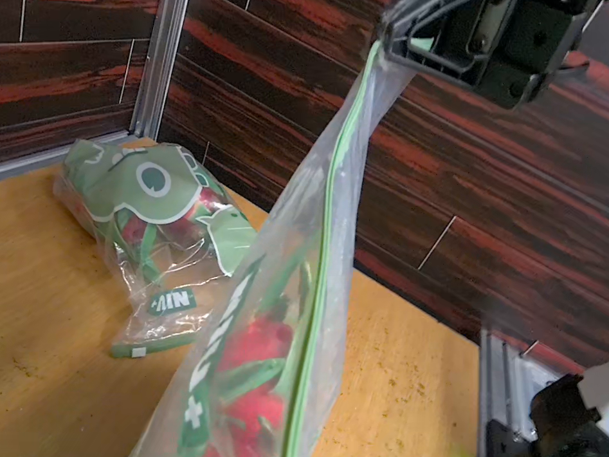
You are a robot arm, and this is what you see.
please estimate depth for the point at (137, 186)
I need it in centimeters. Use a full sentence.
The point at (137, 186) lies at roughly 49.3 centimeters from the camera.
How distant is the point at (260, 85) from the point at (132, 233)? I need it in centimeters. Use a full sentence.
Going straight from the point at (132, 233) to the point at (260, 85) covers 40.0 centimeters.
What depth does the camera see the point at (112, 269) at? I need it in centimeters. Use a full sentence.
As far as I can tell, the point at (112, 269) is 45.8 centimeters from the camera.
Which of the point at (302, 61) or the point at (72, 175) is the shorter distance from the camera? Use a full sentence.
Measured from the camera, the closer of the point at (302, 61) and the point at (72, 175) is the point at (72, 175).
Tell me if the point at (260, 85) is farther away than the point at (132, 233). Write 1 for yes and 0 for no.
1
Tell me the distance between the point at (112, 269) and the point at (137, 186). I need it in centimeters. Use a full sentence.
A straight line from the point at (112, 269) to the point at (137, 186) would be 9.6 centimeters long.
